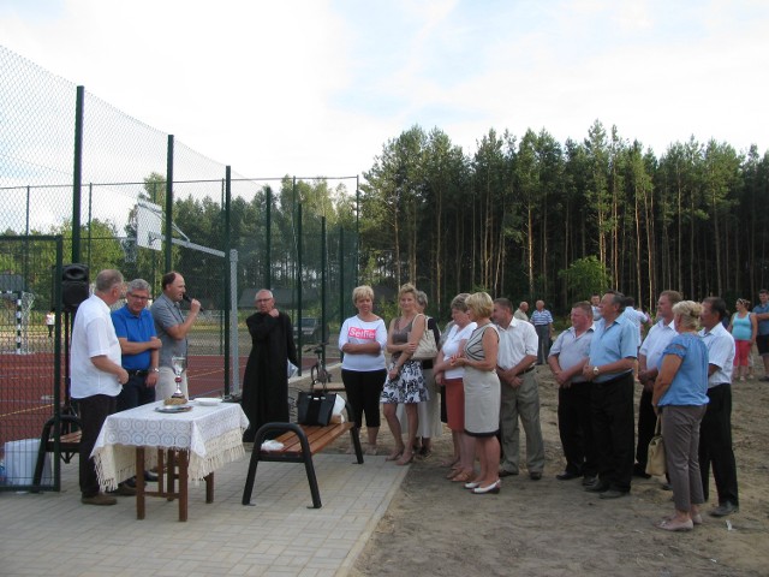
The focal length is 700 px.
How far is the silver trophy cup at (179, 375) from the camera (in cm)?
533.0
